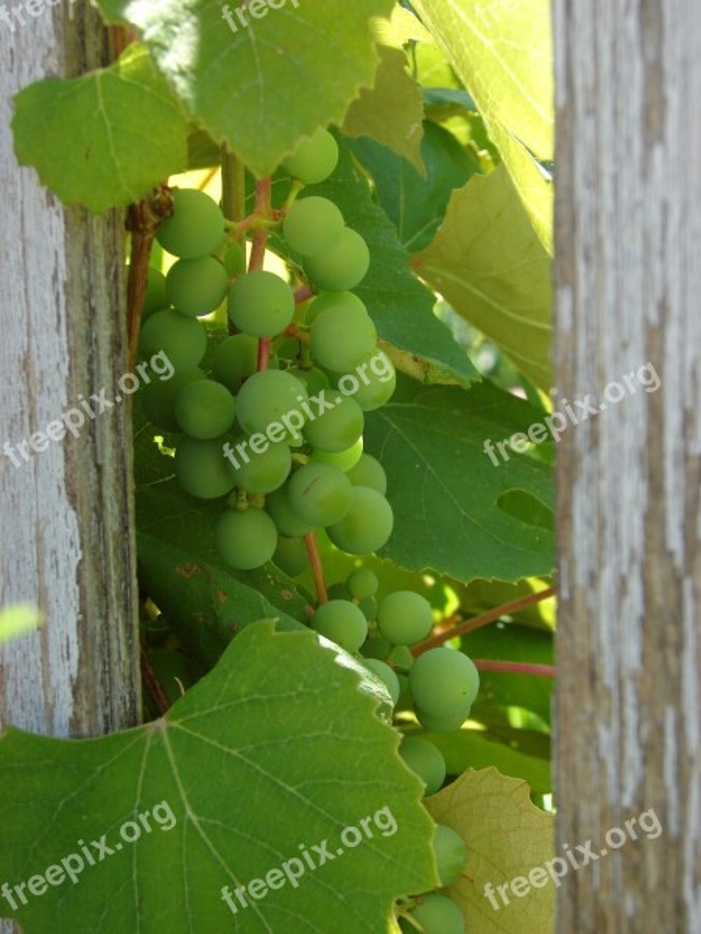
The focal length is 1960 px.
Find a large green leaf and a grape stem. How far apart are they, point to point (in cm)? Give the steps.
Large green leaf: at (496, 271), depth ≈ 49.3 cm
Grape stem: at (482, 620), depth ≈ 45.7 cm
Difference across the image ≈ 8.5 cm
Depth difference = 49.3 − 45.7 = 3.6 cm
Distance = √(difference across the image² + depth difference²) = √(8.5² + 3.6²) = 9.2 cm
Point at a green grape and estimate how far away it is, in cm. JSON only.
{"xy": [192, 226], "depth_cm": 36.2}
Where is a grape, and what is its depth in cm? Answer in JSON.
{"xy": [443, 682], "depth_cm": 39.4}
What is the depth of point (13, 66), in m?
0.342
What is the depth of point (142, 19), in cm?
32.5
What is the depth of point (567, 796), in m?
0.292
